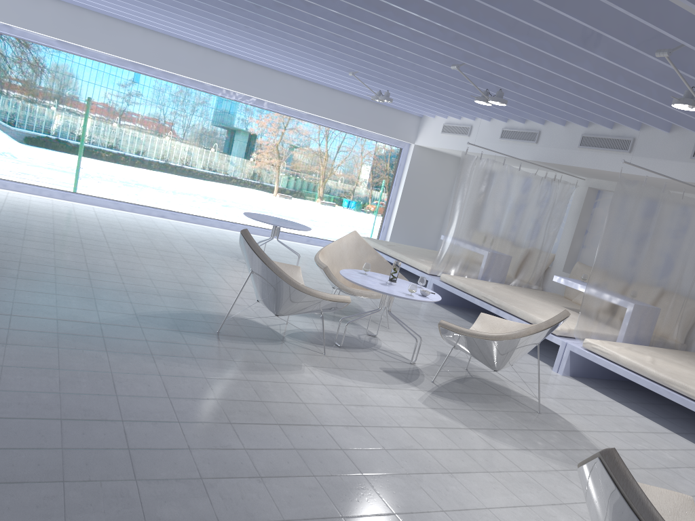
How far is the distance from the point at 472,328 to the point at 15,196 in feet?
19.4

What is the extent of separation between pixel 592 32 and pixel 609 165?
296cm

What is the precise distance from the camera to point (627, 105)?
5670 mm

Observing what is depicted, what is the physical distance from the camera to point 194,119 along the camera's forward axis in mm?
10139

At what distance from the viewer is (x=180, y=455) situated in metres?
2.51

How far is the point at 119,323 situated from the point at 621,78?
4067 mm

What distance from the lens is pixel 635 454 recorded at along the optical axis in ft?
12.8

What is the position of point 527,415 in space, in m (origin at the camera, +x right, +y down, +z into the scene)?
(1.23, 1.06, 4.13)

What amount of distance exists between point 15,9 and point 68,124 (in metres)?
2.33

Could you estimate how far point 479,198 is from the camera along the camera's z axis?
7380mm

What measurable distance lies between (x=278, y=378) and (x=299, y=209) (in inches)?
311

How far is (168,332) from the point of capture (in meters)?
3.97

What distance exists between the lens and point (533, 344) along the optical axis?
4.17m

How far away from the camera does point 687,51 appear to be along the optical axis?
3.87 meters

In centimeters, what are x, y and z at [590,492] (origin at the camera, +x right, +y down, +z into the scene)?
(73, 70, 181)

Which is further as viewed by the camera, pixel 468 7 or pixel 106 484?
pixel 468 7

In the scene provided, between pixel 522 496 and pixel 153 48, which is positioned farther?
pixel 153 48

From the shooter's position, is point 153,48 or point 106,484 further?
point 153,48

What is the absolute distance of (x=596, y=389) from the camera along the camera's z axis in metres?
5.29

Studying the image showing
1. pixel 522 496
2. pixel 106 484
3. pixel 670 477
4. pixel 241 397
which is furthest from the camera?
pixel 670 477

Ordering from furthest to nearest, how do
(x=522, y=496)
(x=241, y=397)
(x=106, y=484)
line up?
(x=241, y=397)
(x=522, y=496)
(x=106, y=484)

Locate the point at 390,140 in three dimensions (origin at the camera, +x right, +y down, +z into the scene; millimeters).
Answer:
(716, -2001, 9996)

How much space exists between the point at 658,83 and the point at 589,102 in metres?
1.63
